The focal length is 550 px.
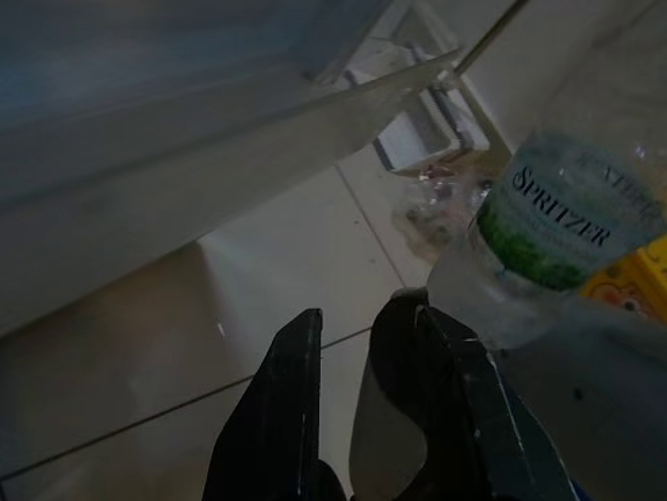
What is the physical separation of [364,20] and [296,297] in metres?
0.459

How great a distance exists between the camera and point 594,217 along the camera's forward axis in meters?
0.177

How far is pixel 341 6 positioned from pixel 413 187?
62.9 cm

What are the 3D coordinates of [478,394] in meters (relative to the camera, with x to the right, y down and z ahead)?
(0.021, 0.021, 0.079)

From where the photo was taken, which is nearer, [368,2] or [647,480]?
[647,480]

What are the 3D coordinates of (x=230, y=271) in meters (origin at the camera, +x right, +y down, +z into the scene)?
(-0.136, 0.028, 0.732)

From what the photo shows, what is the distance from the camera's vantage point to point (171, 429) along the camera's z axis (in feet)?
1.951

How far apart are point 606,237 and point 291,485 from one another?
0.152 metres

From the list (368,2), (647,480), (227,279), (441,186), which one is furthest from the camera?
(441,186)

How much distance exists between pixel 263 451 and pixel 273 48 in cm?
36.8

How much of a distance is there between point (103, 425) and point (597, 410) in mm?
522

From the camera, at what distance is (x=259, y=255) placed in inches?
30.23

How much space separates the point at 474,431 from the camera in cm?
7.4

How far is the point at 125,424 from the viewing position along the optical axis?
57.4 centimetres

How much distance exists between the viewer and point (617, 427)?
0.544 ft

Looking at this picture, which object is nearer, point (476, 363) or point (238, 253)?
point (476, 363)

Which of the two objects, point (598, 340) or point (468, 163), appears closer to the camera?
point (598, 340)

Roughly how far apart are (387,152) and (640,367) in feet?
2.863

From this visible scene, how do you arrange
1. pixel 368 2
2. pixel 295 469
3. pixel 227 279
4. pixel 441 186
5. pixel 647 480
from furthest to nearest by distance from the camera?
1. pixel 441 186
2. pixel 227 279
3. pixel 368 2
4. pixel 647 480
5. pixel 295 469

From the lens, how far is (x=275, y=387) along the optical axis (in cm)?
8.4

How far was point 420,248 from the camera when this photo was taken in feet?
3.065

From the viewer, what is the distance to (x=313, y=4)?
38.1 cm

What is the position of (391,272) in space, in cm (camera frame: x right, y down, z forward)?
(9.3, 3.6, 87.7)
